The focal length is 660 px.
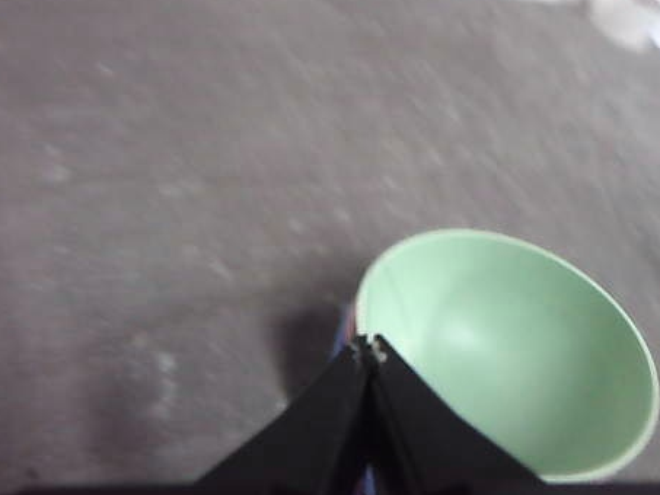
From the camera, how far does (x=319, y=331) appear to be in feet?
1.430

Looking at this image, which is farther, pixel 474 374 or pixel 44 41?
pixel 44 41

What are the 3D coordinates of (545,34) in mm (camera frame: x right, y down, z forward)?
(306, -304, 918)

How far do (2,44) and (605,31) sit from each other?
0.853 meters

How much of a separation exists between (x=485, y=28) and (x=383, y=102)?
0.300 meters

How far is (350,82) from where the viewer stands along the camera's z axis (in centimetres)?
65.5

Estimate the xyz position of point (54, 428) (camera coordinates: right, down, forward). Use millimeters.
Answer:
(-137, 90, 344)

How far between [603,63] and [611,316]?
2.237ft

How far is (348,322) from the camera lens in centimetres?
33.3

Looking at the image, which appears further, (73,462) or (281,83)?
(281,83)

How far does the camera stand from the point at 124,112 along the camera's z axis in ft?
1.694

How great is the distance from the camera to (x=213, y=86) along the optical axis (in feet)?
1.885

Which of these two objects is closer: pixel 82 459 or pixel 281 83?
pixel 82 459

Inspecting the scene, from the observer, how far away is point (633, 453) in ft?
0.940

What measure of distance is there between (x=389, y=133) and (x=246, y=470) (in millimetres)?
556

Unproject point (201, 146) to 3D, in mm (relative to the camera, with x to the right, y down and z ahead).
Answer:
(-99, -79, 519)

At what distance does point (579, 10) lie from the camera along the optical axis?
1033 mm

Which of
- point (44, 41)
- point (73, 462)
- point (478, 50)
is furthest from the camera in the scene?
point (478, 50)

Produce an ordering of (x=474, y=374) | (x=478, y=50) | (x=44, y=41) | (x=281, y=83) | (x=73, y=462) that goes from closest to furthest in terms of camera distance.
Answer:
(x=73, y=462)
(x=474, y=374)
(x=44, y=41)
(x=281, y=83)
(x=478, y=50)

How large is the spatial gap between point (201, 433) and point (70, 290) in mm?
116

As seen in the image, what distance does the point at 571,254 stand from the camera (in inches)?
23.00

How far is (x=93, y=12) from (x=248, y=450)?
0.588 m

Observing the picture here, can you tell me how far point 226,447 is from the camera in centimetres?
36.5
